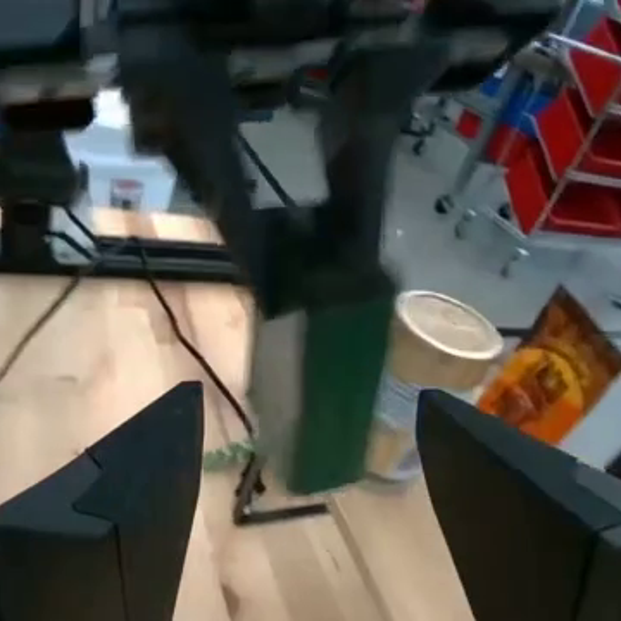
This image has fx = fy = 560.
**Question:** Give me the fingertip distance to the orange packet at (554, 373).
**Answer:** My estimate: 0.283 m.

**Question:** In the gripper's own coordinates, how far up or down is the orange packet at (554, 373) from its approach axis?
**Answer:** Move the gripper 0.097 m down.

